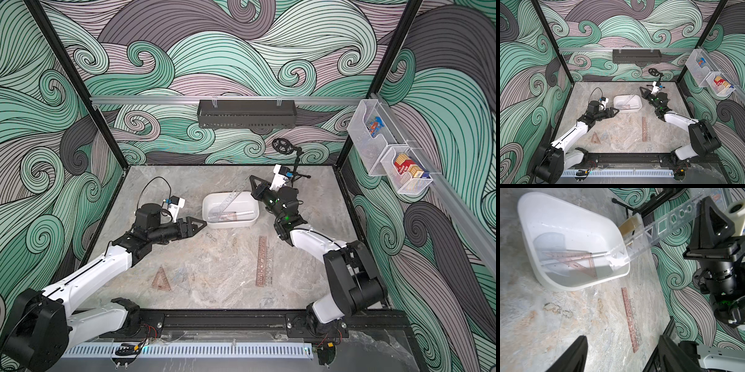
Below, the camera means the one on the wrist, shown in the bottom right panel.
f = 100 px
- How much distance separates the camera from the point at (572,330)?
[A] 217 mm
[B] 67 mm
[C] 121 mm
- [A]
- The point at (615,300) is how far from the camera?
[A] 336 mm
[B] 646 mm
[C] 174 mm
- [A]
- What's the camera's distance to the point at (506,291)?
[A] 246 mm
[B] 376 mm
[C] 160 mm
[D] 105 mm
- [C]
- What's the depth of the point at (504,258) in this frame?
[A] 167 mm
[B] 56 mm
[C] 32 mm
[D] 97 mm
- [A]
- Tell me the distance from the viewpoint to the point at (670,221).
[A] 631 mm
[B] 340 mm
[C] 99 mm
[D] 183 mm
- [D]
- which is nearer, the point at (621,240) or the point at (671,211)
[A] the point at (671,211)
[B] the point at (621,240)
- [A]
